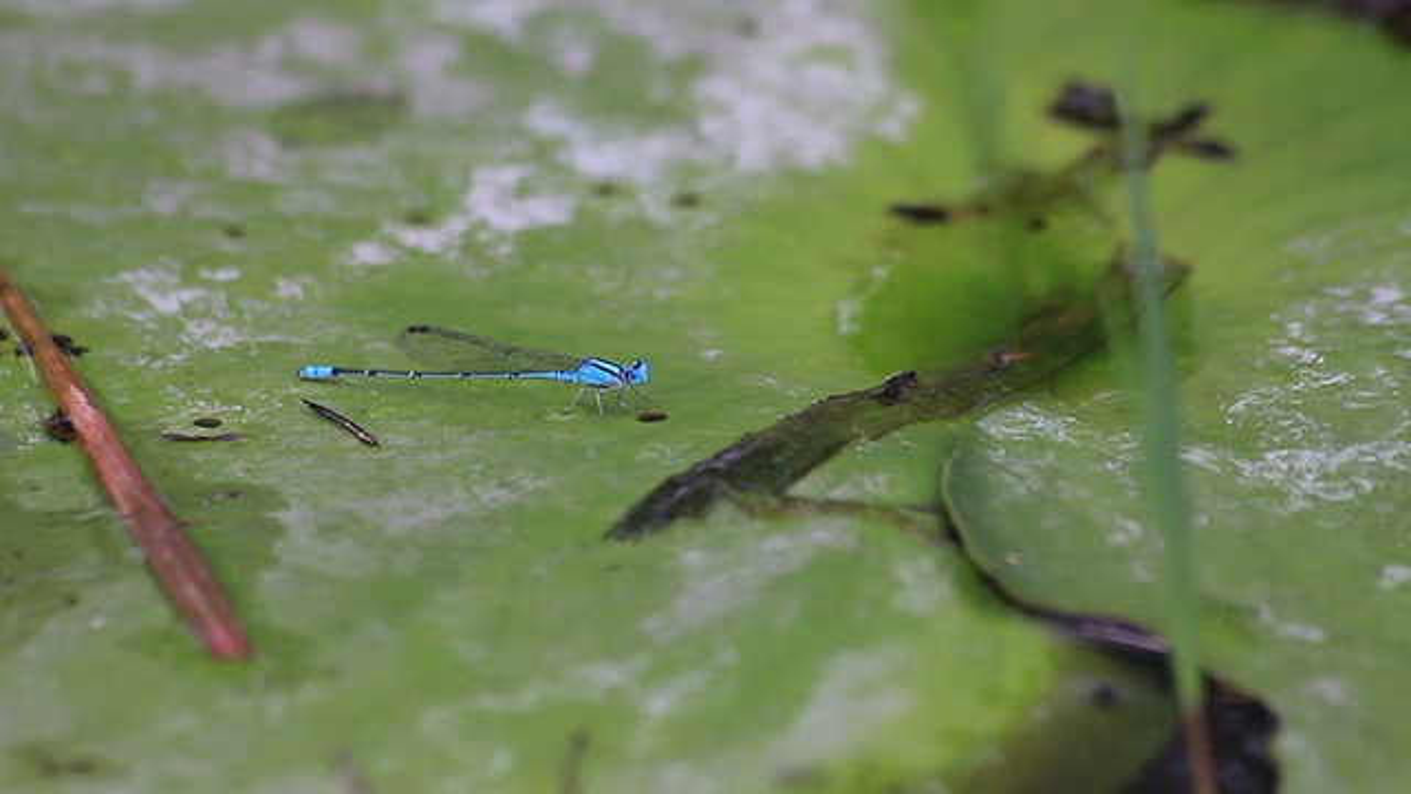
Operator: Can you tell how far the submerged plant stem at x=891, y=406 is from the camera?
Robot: Approx. 20.7 cm
